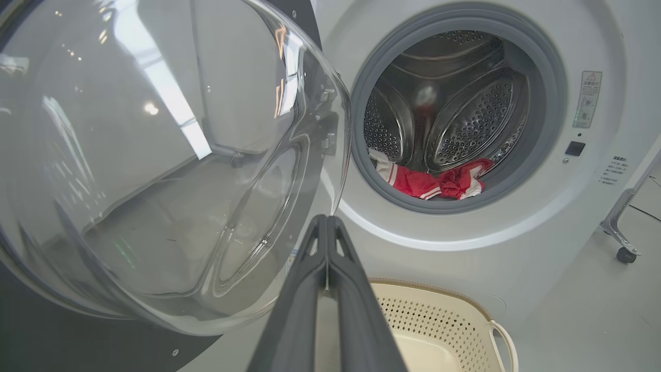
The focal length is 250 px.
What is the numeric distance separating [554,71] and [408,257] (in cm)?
37.4

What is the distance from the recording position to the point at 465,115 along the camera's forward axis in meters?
0.43

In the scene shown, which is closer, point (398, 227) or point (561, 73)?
point (561, 73)

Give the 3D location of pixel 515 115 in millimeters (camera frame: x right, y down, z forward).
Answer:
(291, -128, 390)

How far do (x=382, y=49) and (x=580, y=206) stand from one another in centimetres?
40.4

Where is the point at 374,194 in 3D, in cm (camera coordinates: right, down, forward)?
(8.2, -0.4, 47.0)

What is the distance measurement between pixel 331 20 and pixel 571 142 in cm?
39.4

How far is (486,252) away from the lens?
1.545ft

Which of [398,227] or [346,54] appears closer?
[346,54]

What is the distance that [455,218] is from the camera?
463 mm

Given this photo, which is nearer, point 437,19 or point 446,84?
point 437,19

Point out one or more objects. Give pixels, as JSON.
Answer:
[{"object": "door", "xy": [155, 155]}]

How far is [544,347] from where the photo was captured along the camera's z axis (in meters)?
0.54

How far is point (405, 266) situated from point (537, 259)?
0.800 feet

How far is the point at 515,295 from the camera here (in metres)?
0.52

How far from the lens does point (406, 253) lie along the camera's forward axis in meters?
0.50

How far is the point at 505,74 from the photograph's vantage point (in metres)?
0.38

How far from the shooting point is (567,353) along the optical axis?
0.53 meters
